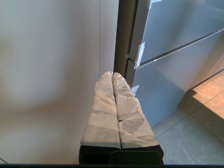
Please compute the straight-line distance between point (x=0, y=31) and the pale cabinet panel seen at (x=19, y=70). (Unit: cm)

11.0 centimetres

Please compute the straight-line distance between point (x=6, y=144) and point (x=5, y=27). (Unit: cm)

42.9 centimetres

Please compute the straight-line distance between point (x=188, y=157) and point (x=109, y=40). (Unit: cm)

109.1 centimetres

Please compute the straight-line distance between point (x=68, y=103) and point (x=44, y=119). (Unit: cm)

10.7 centimetres

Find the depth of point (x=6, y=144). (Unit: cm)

51.5 centimetres

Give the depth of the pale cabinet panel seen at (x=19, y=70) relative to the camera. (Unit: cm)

38.3 centimetres

